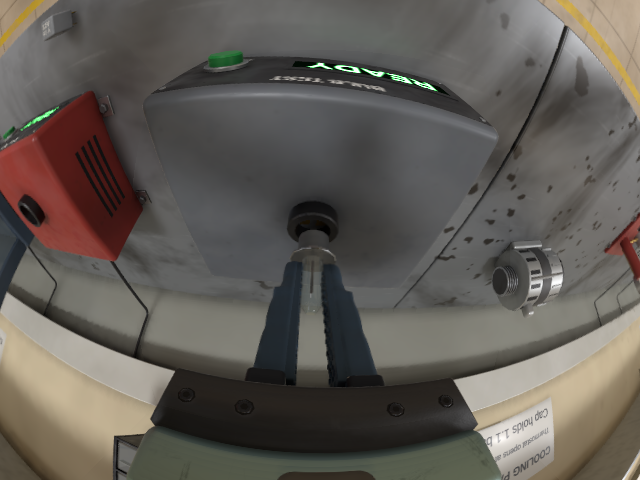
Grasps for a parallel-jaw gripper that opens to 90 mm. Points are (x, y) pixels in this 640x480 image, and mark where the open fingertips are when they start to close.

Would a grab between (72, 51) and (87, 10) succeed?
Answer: No

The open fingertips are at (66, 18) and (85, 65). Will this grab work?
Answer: No

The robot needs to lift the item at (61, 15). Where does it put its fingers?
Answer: [[60, 41], [75, 0]]

